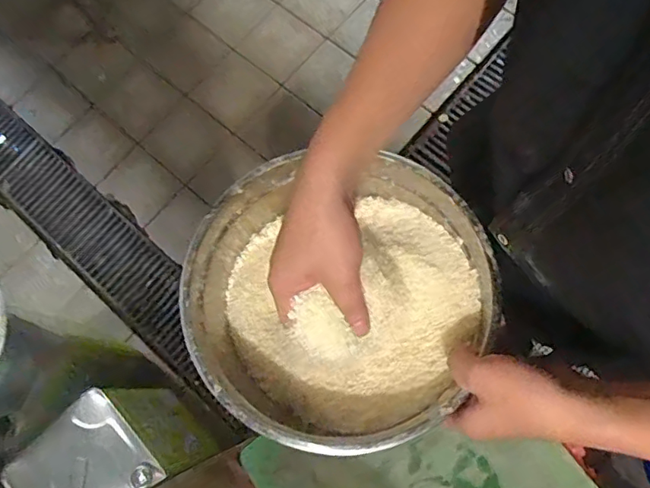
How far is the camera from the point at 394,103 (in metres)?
0.39

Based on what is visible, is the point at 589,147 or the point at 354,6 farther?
the point at 354,6

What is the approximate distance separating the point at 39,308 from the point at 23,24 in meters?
0.91

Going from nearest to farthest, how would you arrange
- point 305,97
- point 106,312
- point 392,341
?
point 392,341
point 106,312
point 305,97

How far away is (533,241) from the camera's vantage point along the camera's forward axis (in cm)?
35.4

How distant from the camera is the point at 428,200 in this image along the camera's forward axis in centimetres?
50.5

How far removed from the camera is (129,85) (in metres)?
1.52

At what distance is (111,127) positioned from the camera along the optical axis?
1.50 m

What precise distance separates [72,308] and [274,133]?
76.8cm

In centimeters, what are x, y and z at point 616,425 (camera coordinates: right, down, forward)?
(19.0, 11.8, 33.5)

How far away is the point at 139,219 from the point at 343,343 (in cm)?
121.5

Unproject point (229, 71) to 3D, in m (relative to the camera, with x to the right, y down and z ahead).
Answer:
(-0.303, -0.548, 1.633)

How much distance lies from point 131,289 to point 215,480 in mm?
798

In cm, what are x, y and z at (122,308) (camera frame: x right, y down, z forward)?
(-56.3, 17.8, 143.5)

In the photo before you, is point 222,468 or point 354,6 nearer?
point 222,468

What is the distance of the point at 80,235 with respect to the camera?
151.4 cm

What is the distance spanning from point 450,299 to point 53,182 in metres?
1.44

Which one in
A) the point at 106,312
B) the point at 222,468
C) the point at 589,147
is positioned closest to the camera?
the point at 589,147

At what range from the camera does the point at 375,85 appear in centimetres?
37.9

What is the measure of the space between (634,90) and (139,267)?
4.677ft

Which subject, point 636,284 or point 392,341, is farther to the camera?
point 392,341

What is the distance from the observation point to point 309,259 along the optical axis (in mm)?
402

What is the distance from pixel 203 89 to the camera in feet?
5.26
